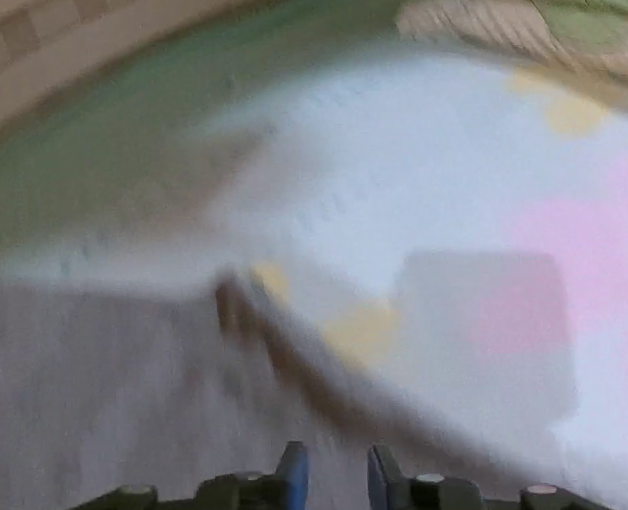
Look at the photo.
[request] Estimate depth: point x=288, y=22.
A. 77.1 cm B. 123.6 cm
[reply] A.
[request] Estimate how far from the lens point x=360, y=284 is.
A. 29.5 cm B. 45.5 cm
[reply] A.
[request] Is the separation between point x=286, y=186 and the camera under 22 cm?
A. Yes B. No
[reply] B.
[request] Tell me how far it is between point x=575, y=421 and point x=360, y=284.
A. 8.7 cm B. 14.3 cm
[reply] B.
[request] Distance of point x=514, y=238 from the lens?
A. 29.9 cm B. 14.7 cm
[reply] A.
[request] What is the distance between point x=340, y=216 and point x=286, y=186, measured point to point?
A. 13.5 cm B. 3.0 cm C. 6.4 cm D. 28.6 cm
[reply] C.
[request] How far off is point x=624, y=355 from whoever took this picture?
A. 22.0 cm B. 91.9 cm C. 187.9 cm D. 45.0 cm
[reply] A.
[request] At what distance from the camera does point x=340, y=216 appear?
A. 51.0 cm B. 23.7 cm C. 34.8 cm D. 16.2 cm
[reply] C.
